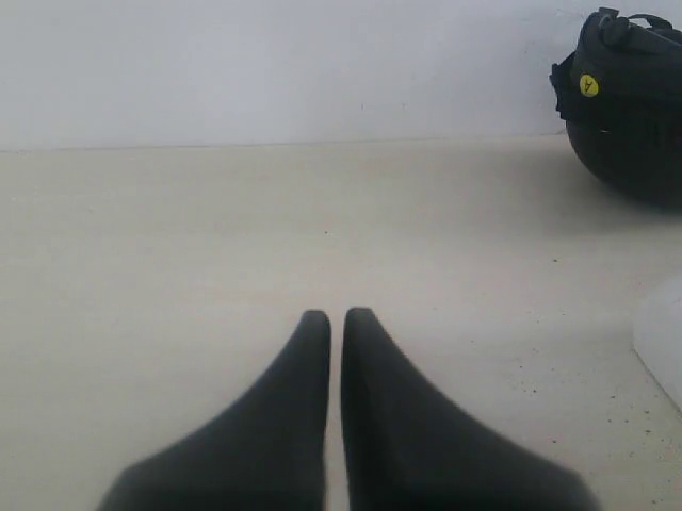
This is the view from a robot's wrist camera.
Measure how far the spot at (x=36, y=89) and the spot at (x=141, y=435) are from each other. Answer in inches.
Roughly 18.1 in in a straight line.
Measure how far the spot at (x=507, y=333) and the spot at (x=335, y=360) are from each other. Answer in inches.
Roughly 11.8 in in a straight line.
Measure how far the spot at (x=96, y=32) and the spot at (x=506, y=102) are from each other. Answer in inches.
Roughly 18.9 in in a straight line.
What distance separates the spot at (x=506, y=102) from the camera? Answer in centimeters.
Looks like 65.8 cm.
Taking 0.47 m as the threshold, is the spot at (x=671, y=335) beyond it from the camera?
No
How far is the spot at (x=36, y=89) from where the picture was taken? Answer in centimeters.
Close to 59.9 cm.
